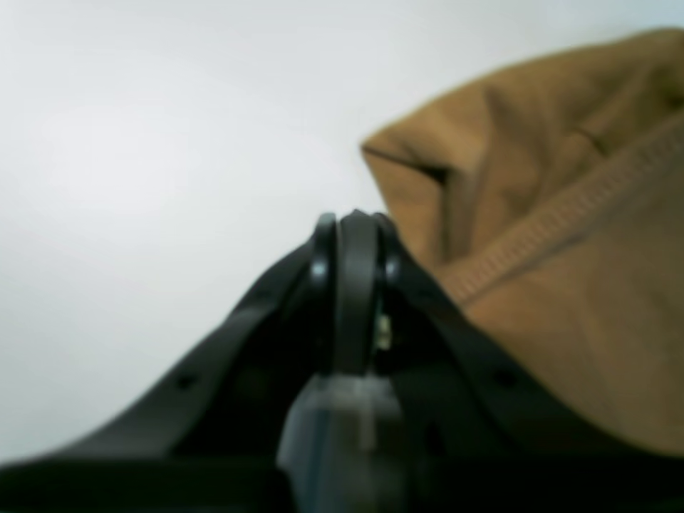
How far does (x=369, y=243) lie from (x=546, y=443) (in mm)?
60

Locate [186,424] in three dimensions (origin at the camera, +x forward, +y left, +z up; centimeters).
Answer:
(5.5, 2.2, -2.4)

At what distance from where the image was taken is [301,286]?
93 mm

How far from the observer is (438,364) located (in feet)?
0.24

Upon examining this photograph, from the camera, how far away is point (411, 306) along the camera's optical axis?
3.36 inches

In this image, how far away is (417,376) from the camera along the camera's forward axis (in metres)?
0.08

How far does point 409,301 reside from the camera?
0.09 metres

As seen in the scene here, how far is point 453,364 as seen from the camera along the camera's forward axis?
69 millimetres

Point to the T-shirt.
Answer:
(600, 286)

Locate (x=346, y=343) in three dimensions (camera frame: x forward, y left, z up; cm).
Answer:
(9.9, -0.1, -2.2)

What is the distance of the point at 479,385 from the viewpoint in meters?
0.06

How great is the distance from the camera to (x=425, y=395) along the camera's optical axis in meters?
0.08
